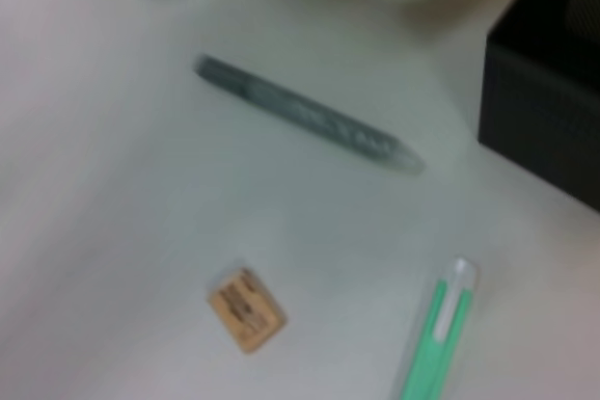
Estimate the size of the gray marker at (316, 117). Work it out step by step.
Real size ~ 12.8 cm
Opposite edges: (196, 63), (424, 167)
Size in pixels = sqrt((424 - 196)**2 + (167 - 63)**2) = 251 px
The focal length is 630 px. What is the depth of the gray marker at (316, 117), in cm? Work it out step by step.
Depth = focal length * real size / size in pixels = 630 * 12.8 / 251 = 32.1 cm
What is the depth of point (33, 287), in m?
0.31
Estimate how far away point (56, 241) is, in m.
0.32
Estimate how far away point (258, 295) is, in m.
0.28
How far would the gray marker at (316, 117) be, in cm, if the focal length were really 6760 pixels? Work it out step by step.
Depth = focal length * real size / size in pixels = 6760 * 12.8 / 251 = 344.7 cm
